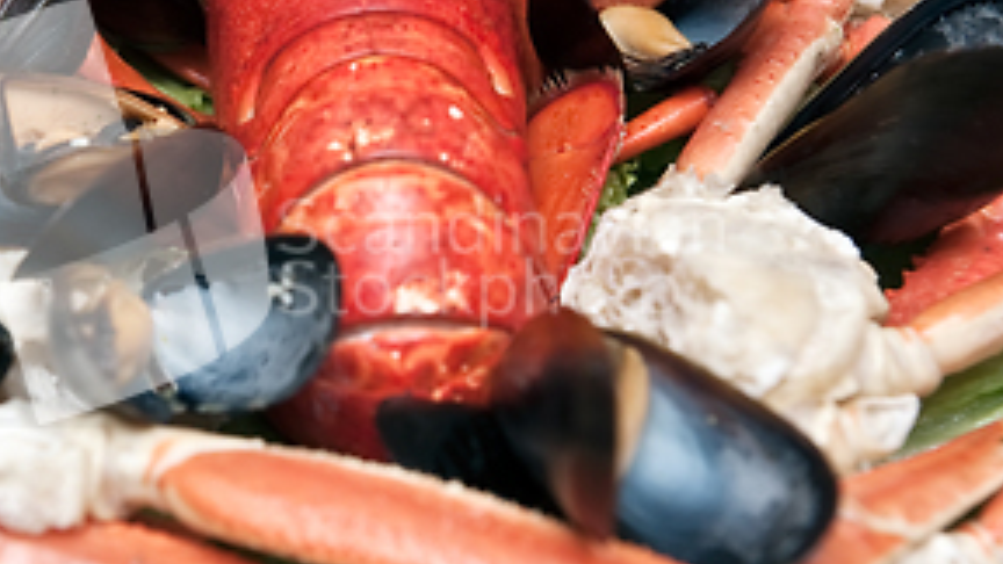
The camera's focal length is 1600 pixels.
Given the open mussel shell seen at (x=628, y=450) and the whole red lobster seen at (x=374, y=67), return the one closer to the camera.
The open mussel shell, it seems.
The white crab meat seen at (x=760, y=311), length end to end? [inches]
2.5 in or so.
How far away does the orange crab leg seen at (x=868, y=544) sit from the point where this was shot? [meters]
That's 0.255 m.
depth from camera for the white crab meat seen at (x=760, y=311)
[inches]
I'd estimate 10.8 in.
